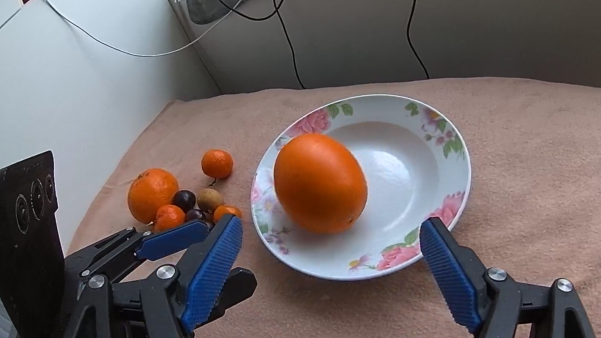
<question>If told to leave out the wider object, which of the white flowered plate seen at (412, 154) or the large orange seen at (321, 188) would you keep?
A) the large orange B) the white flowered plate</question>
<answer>A) the large orange</answer>
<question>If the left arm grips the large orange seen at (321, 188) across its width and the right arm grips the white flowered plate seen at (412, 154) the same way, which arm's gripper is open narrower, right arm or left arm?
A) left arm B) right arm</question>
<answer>A) left arm</answer>
